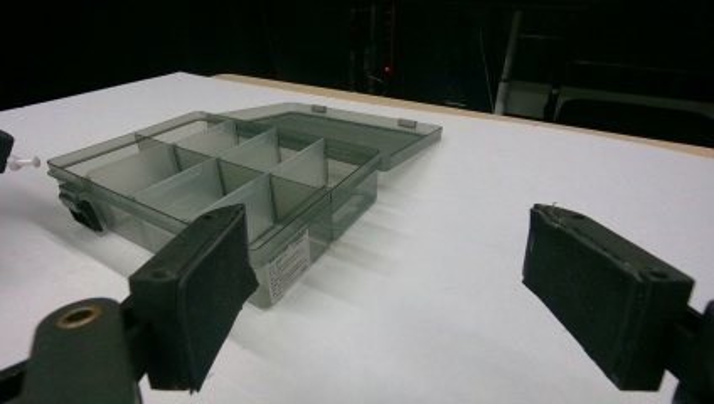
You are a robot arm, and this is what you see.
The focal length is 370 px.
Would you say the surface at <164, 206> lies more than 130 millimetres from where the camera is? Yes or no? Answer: yes
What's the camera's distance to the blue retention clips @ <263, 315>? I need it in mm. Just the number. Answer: blue retention clips not found
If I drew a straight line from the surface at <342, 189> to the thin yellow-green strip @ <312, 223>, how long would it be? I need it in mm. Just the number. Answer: thin yellow-green strip not visible
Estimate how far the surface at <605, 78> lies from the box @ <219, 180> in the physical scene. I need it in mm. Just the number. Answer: 1699
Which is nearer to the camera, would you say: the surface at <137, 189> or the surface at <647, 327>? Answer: surface at <647, 327>
